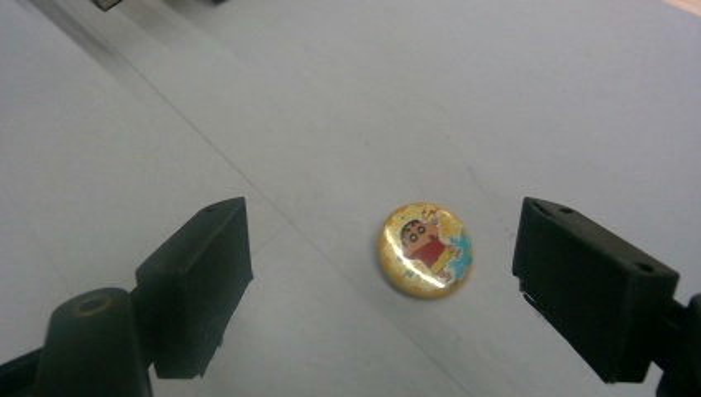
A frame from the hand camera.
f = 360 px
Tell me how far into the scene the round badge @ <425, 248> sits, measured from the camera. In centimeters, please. Looks like 16.4 centimeters.
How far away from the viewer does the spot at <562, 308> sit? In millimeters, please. Roughly 80 millimeters from the viewpoint.
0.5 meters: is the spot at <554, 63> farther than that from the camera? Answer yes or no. No.
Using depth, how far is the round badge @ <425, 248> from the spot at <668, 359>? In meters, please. About 0.103 meters apart.
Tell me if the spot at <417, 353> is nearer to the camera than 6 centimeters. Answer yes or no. No.
